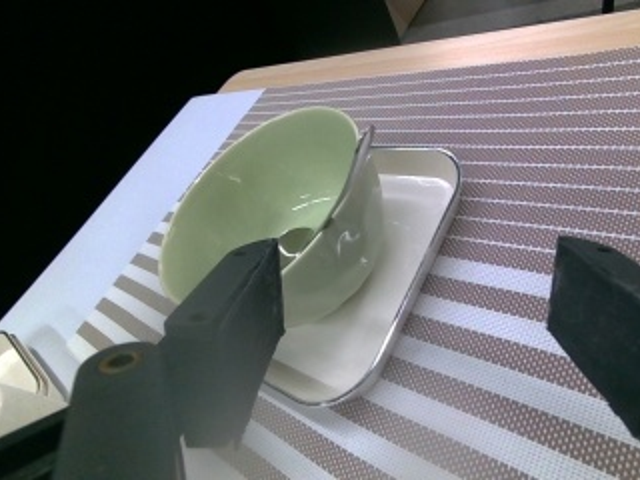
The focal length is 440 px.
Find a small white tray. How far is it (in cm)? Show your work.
Pixel: (331, 355)
Opposite edges: (307, 405), (431, 149)
Span in pixels = sqrt((431 - 307)^2 + (405 - 149)^2) = 284 px
Physical span ≈ 15.0 cm
Depth = focal length * physical span / span in pixels = 440 * 15.0 / 284 = 23.2 cm
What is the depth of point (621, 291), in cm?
7.6
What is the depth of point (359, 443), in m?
0.187
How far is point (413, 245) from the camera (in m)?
0.233
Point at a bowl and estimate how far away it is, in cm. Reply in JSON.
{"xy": [267, 191], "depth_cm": 26.6}
